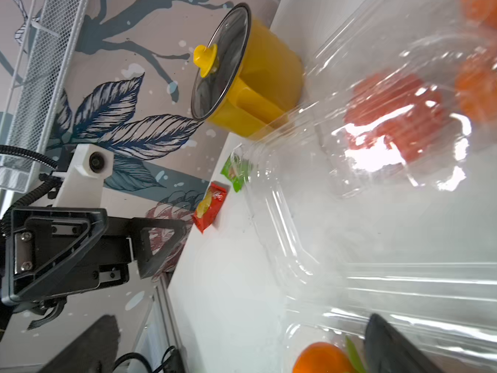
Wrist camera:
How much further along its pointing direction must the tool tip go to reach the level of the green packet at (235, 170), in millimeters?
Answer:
About 377 mm.
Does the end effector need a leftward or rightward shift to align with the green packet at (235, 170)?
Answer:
Left.
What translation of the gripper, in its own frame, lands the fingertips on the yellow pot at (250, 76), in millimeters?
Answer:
Right by 11 mm, up by 62 mm, forward by 288 mm.
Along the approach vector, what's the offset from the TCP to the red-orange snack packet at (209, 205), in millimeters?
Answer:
About 371 mm.
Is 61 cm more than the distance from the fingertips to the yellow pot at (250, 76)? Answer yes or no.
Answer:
Yes.
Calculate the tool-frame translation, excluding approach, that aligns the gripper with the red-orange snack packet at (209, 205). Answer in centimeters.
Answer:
Left by 6.7 cm, down by 17.2 cm.
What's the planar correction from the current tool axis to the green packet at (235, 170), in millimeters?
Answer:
Left by 11 mm, down by 102 mm.
